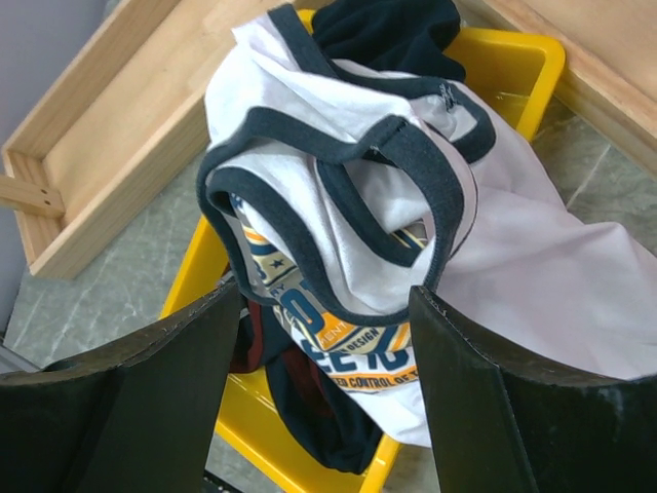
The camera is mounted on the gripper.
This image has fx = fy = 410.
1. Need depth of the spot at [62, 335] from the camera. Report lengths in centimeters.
Approximately 54.0 centimeters.
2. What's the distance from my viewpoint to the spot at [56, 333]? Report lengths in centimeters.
54.7 centimeters.
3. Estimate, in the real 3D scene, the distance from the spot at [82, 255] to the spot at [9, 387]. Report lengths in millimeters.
~557 millimeters
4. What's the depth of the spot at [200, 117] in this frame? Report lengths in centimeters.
Roughly 44.7 centimeters from the viewpoint.
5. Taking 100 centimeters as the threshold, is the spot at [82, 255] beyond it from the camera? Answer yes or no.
No
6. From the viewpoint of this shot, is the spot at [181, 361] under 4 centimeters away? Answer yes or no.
No
